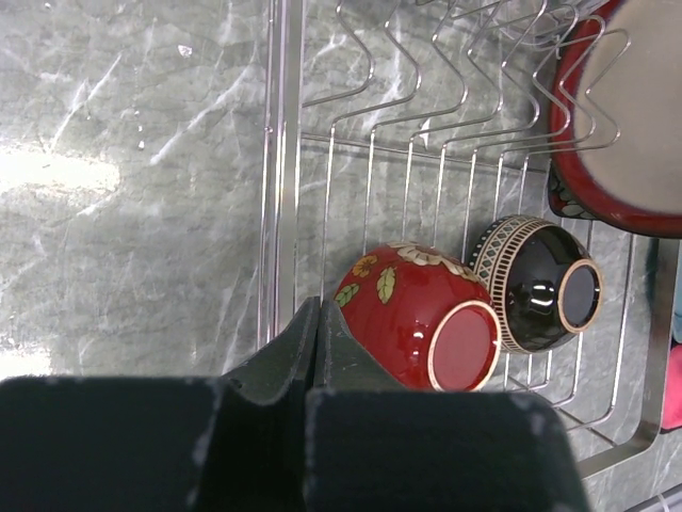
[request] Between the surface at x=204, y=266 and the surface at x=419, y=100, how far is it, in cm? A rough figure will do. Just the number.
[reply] 20
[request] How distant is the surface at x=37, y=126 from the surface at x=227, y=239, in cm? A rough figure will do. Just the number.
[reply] 11
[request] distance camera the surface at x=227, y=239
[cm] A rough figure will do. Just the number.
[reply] 26
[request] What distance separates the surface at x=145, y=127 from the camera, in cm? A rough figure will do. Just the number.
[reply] 23
